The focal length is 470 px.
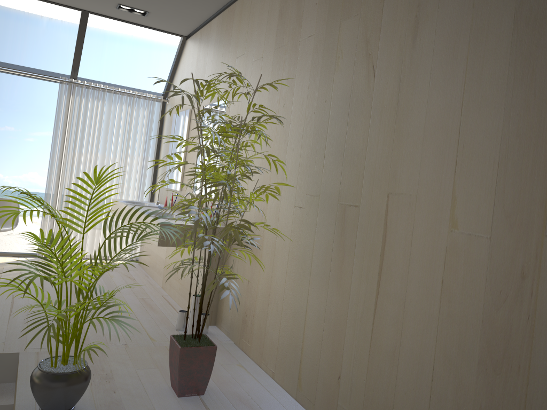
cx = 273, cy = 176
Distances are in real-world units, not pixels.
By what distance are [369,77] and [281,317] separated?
1482 millimetres

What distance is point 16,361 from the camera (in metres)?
2.74

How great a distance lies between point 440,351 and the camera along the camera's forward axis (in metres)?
1.75

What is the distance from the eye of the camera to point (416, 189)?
1949 mm

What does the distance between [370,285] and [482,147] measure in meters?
0.80

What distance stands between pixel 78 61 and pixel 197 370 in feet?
13.8

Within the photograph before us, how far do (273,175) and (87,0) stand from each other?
298cm

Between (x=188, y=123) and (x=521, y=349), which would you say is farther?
(x=188, y=123)

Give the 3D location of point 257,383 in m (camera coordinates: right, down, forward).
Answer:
(-0.09, 1.19, 2.72)

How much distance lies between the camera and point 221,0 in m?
4.27

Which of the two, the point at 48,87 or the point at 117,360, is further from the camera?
the point at 48,87

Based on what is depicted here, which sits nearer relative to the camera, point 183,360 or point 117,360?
point 183,360

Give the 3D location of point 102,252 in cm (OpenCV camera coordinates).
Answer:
(-205, 91, 569)

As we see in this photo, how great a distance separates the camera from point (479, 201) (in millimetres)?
1671

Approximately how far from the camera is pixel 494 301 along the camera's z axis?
1573 millimetres

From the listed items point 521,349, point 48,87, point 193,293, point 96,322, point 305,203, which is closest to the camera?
point 521,349

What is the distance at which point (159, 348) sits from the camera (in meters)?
3.08

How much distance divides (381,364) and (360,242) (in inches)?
21.1

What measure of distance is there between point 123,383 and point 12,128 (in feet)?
45.9

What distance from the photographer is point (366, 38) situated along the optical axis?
2.38 meters

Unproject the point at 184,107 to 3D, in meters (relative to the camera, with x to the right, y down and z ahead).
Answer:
(-1.00, -0.78, 5.28)

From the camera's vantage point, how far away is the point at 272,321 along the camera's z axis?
9.54 ft

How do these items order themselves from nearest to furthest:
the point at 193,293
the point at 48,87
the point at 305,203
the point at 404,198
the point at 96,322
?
the point at 404,198 → the point at 305,203 → the point at 96,322 → the point at 193,293 → the point at 48,87
